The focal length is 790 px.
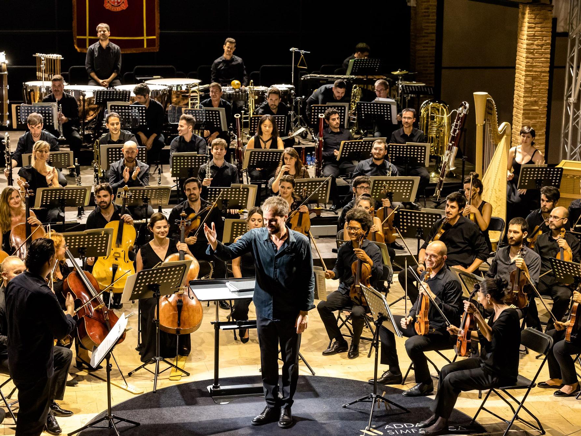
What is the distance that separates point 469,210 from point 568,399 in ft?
7.00

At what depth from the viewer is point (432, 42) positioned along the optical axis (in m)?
14.6

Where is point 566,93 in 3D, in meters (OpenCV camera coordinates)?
(3.80, -1.72, 10.91)

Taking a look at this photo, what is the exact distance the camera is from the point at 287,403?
545 cm

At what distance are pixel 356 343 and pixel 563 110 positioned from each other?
20.3 ft

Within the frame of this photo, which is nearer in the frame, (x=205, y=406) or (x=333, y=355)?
(x=205, y=406)

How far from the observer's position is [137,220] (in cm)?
868

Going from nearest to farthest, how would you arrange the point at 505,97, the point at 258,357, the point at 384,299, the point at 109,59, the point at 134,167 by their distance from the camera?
the point at 384,299 → the point at 258,357 → the point at 134,167 → the point at 109,59 → the point at 505,97

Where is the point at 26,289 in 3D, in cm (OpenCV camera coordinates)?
(-151, 41, 451)

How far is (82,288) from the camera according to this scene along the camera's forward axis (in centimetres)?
601

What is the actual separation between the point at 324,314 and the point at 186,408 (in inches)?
63.2

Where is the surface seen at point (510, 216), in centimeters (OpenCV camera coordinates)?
(259, -2, 933)

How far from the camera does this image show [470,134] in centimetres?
1409

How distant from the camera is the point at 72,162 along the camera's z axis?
914cm

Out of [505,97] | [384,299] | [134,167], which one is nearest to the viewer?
[384,299]

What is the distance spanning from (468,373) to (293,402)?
1.30 metres

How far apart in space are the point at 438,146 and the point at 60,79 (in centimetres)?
552

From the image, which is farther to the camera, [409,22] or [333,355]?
[409,22]

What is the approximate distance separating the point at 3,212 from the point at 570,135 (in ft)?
24.5

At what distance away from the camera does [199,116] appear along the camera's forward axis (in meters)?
10.4

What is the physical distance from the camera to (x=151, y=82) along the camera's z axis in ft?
37.9

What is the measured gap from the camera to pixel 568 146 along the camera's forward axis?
36.1ft

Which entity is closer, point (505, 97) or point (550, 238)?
point (550, 238)
